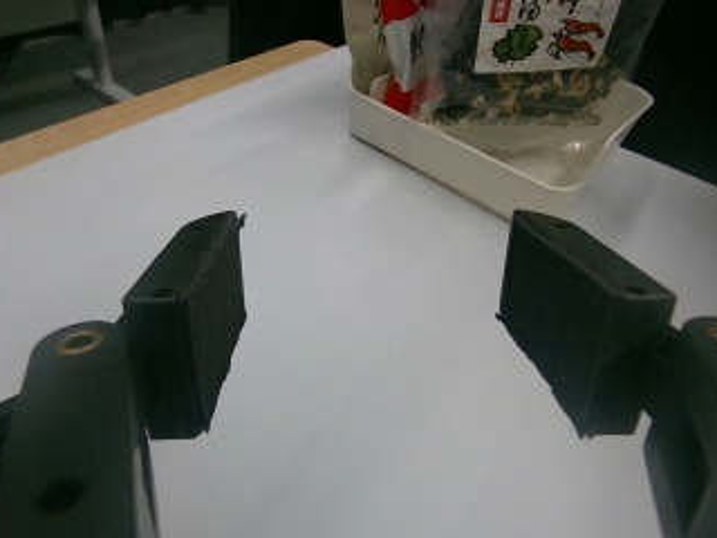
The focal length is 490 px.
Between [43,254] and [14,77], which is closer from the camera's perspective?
[43,254]

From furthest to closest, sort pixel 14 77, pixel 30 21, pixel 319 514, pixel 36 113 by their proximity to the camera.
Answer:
pixel 14 77 → pixel 36 113 → pixel 30 21 → pixel 319 514

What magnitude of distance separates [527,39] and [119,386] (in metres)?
0.395

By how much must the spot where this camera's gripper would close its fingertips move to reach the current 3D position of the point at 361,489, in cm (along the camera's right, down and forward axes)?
(0.0, 11.2, 12.9)

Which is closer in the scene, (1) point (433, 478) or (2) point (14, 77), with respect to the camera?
(1) point (433, 478)

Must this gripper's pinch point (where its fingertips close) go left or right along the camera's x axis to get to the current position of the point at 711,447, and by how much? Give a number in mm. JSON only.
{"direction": "right", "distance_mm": 41}

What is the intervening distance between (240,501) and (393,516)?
0.236ft

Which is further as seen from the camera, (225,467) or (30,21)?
(30,21)

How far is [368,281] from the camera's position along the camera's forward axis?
1.117 ft

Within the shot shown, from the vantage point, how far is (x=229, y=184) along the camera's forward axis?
394mm

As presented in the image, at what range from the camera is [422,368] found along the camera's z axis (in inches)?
11.56

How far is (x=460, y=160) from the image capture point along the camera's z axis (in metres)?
0.404

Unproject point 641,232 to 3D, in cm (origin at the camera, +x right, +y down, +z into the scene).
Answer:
(25.0, -3.3, 43.6)

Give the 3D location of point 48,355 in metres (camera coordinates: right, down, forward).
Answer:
(-0.045, 0.012, 0.068)

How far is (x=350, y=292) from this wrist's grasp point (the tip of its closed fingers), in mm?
223

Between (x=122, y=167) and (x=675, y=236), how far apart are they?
1.574 feet

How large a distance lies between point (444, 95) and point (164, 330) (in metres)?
0.385

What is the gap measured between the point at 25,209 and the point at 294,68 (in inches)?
13.77

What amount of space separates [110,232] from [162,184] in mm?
64

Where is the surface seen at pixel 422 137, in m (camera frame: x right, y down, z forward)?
(0.054, -0.111, 0.415)

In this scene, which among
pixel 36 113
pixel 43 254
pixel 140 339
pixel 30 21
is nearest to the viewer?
pixel 140 339

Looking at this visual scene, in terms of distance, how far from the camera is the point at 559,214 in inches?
15.47

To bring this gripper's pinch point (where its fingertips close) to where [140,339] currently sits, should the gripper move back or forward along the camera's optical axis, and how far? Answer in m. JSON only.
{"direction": "back", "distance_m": 0.033}

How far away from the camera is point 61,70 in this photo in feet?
6.066

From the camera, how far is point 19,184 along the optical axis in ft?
1.163

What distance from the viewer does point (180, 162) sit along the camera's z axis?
15.98 inches

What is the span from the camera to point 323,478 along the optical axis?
0.780 feet
